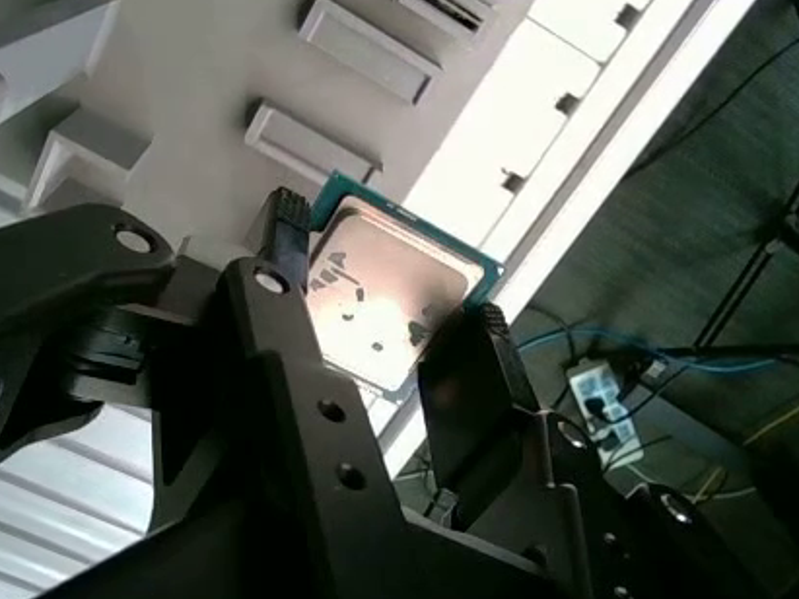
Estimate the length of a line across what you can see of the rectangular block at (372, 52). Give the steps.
Real span ≈ 5.5 cm
Endpoints: (307, 13), (428, 87)
Span in the image = √((428 - 307)² + (87 - 13)²) = 142 px
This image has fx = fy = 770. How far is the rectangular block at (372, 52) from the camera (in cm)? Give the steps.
Depth = focal length · real span / span in the image = 770 · 5.5 / 142 = 29.8 cm
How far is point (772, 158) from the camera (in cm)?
118.6
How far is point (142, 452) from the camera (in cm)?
42.3
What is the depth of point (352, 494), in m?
0.08
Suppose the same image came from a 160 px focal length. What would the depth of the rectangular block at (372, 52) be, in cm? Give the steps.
Depth = focal length · real span / span in the image = 160 · 5.5 / 142 = 6.2 cm
